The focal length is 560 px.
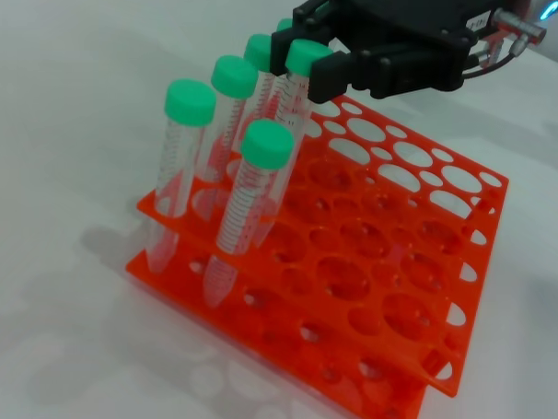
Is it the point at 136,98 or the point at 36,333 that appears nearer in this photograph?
the point at 36,333

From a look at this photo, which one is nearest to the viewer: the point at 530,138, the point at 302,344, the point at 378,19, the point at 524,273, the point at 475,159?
the point at 378,19

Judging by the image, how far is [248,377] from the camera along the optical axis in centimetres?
27.5

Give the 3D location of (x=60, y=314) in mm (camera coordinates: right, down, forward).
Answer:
(-104, 50, 266)

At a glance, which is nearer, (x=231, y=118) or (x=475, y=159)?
(x=231, y=118)

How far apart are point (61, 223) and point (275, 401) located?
0.490 ft

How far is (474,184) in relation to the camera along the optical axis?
0.480 metres

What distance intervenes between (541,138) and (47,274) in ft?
1.713

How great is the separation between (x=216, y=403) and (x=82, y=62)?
0.948 feet

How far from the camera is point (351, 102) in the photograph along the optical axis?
0.412m

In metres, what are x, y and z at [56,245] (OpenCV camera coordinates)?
(-0.117, 0.019, 0.295)

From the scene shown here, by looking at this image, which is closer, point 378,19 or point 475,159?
point 378,19

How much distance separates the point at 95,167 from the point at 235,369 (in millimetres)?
157

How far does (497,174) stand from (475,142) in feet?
0.505

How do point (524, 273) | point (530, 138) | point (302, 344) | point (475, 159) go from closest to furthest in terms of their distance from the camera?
point (302, 344) < point (524, 273) < point (475, 159) < point (530, 138)

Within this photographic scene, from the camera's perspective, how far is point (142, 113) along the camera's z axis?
1.323 feet

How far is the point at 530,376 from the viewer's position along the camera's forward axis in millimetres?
340

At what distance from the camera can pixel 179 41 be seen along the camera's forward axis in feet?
1.649

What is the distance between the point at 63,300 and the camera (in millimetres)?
272

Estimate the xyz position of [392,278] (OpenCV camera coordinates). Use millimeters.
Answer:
(58, 35, 288)

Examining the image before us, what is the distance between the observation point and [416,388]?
28.5 centimetres

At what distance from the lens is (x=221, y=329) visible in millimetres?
284

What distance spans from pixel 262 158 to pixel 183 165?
44 mm
